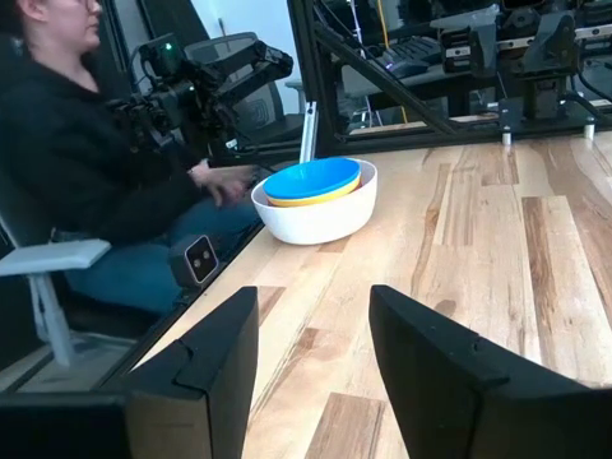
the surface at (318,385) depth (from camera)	30.6 cm
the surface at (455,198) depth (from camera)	54.0 cm
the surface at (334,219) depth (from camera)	48.6 cm
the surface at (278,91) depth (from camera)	265.9 cm
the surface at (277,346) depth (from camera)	35.3 cm
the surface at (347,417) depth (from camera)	27.7 cm
